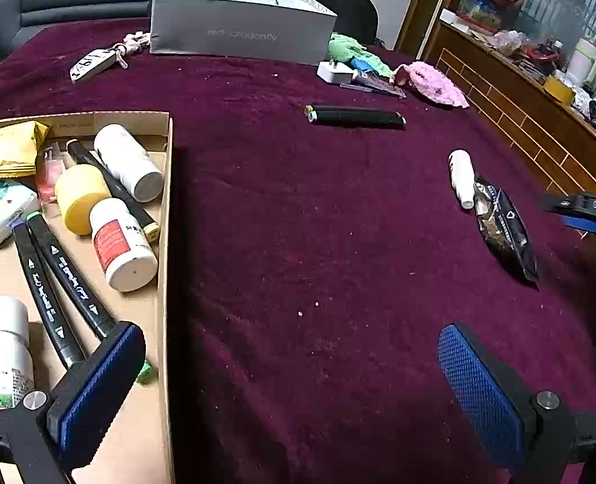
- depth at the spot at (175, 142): 314 mm
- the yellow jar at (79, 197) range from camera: 191 mm
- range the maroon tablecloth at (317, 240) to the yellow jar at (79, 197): 177 mm
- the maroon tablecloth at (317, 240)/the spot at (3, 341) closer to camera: the spot at (3, 341)
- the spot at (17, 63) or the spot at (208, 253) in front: the spot at (208, 253)
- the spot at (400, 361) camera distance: 216 mm
